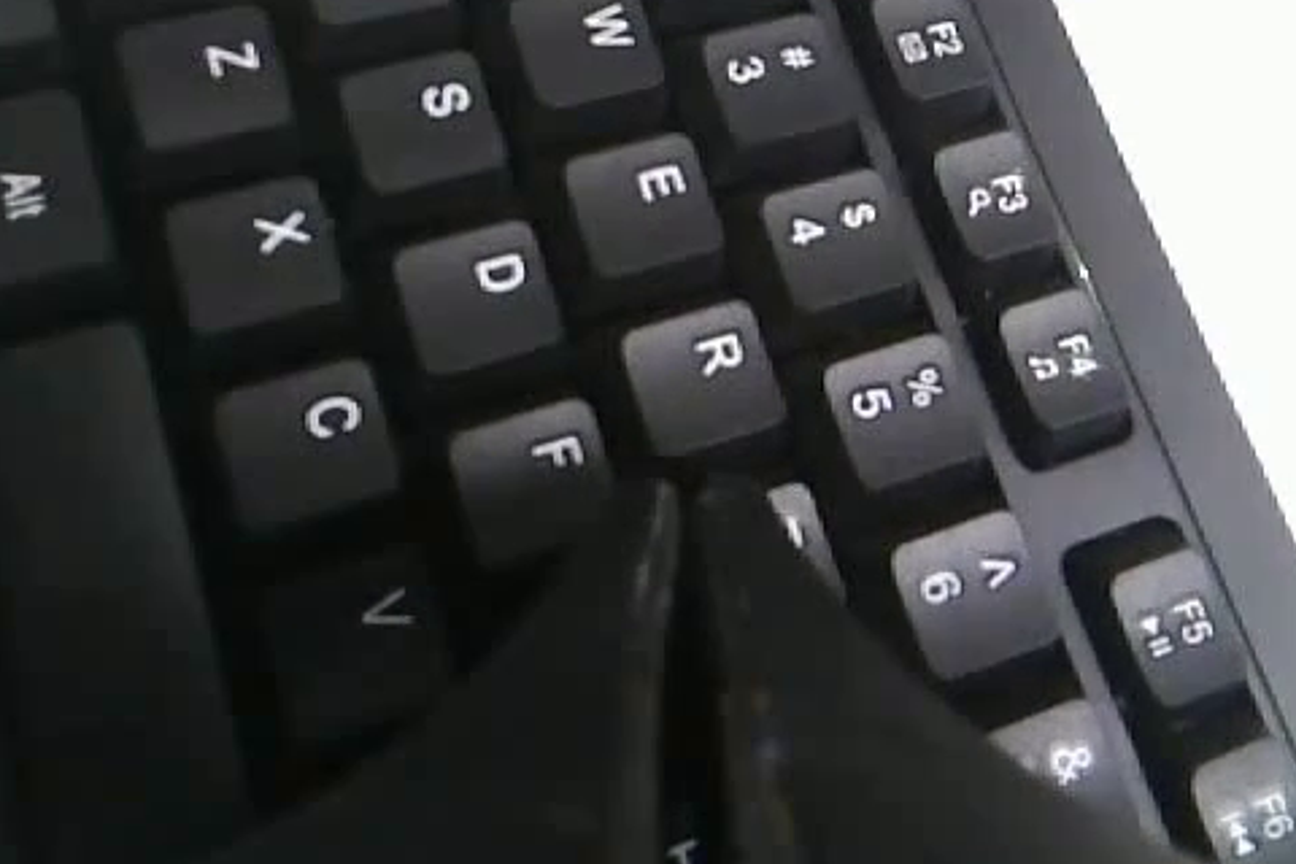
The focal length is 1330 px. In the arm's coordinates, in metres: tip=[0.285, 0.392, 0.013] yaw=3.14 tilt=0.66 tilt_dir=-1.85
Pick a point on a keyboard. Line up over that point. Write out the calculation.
Keyboard: at (344, 139)
Spot straight below the gripper: (663, 645)
Error right in the picture ≈ -0.033 m
Error up in the picture ≈ 0.049 m
Picture right, in the arm's axes = (cos(yaw), sin(yaw)) = (cos(3.14), sin(3.14)) = (-1.000, 0.002)
Picture up, in the arm's axes = (-sin(yaw), cos(yaw)) = (-0.002, -1.000)
Move = error right × picture right + error up × picture up = -0.033 × (-1.000, 0.002) + 0.049 × (-0.002, -1.000) = (0.033, -0.049) m
Goal = tip + move = (0.285, 0.392) + (0.033, -0.049) = (0.318, 0.343) m
Distance to move = √(0.033² + (-0.049)²) = 0.059 m
Already lined up (within 0.02 m)? 0.059 ≥ 0.02, so no
